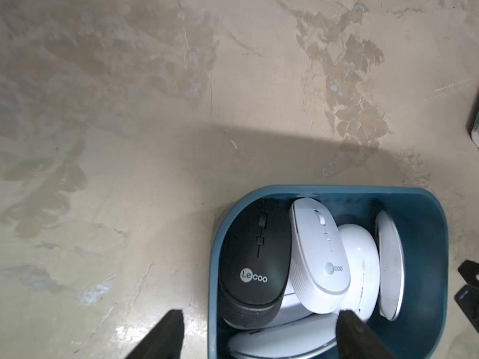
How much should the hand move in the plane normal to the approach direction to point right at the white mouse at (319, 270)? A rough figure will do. Go 2 inches right and 2 inches down.
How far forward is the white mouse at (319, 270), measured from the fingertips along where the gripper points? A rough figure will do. 3 inches.
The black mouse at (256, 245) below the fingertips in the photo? No.
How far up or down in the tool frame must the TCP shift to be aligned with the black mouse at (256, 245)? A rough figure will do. 1 inch down.
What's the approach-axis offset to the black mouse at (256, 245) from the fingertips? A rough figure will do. 3 inches.
